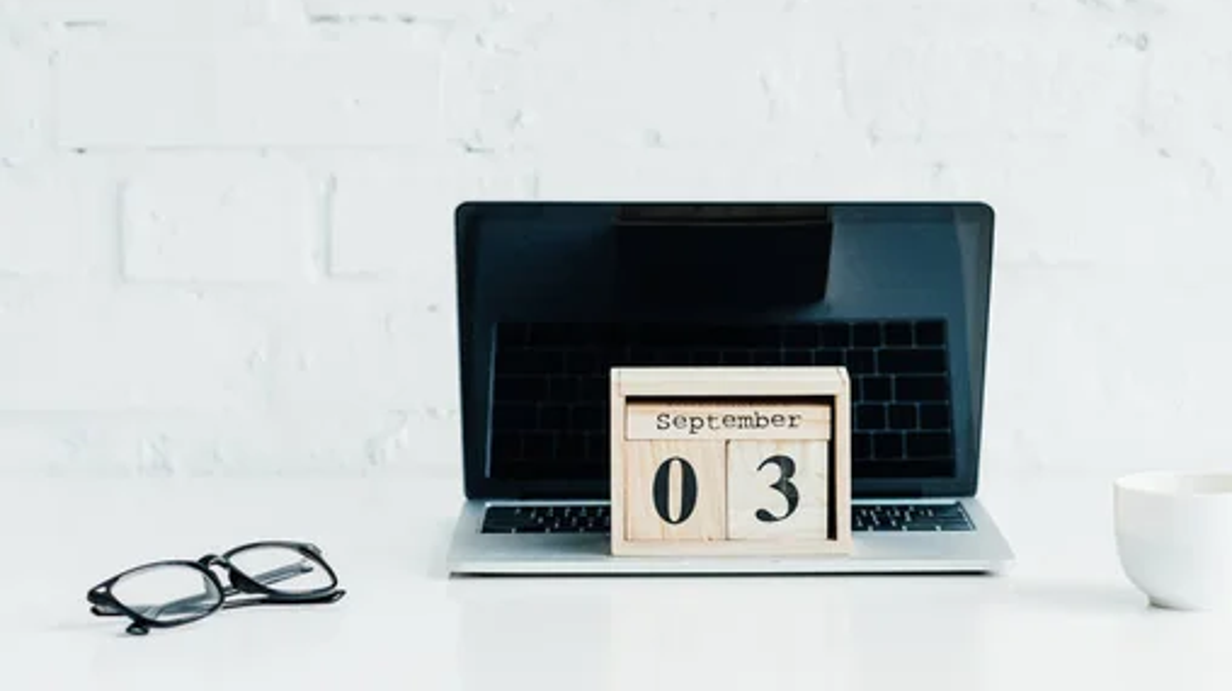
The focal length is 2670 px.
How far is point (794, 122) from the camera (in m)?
1.745
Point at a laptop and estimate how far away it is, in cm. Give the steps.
Position in the image: (721, 318)
Edges: (464, 367), (983, 367)
Size in the image = 983 - 464 = 519 px
Real size: about 30.0 cm
Distance = focal length * real size / size in the image = 2670 * 30.0 / 519 = 154.3 cm
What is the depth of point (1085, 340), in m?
1.764
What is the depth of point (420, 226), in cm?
174.1
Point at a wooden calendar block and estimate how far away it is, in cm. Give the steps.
Position in the image: (731, 461)
Edges: (612, 461), (847, 461)
Size in the image = 847 - 612 = 235 px
Real size: about 12.6 cm
Distance = focal length * real size / size in the image = 2670 * 12.6 / 235 = 143.2 cm
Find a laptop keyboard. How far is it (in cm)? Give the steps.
Position in the image: (602, 517)
Edges: (481, 527), (971, 522)
Size in the image = sqrt((971 - 481)^2 + (527 - 522)^2) = 490 px
Real size: about 27.6 cm
Distance = focal length * real size / size in the image = 2670 * 27.6 / 490 = 150.4 cm
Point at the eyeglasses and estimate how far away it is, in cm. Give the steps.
Position in the image: (212, 592)
Edges: (90, 602), (331, 568)
Size in the image = sqrt((331 - 90)^2 + (602 - 568)^2) = 243 px
Real size: about 12.6 cm
Distance = focal length * real size / size in the image = 2670 * 12.6 / 243 = 138.4 cm
